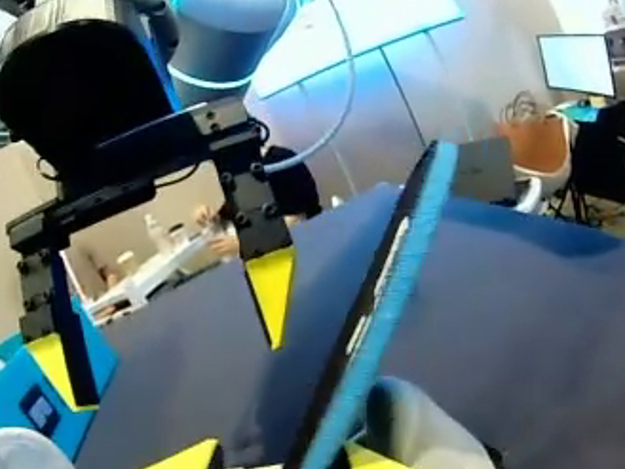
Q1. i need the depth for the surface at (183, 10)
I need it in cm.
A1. The depth is 27.0 cm.

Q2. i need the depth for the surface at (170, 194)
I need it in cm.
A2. The depth is 222.1 cm.

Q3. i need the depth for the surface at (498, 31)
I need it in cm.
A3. The depth is 203.2 cm.

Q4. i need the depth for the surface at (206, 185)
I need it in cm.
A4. The depth is 225.9 cm.

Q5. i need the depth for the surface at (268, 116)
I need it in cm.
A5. The depth is 194.7 cm.

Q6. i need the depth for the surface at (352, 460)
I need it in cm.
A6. The depth is 9.3 cm.

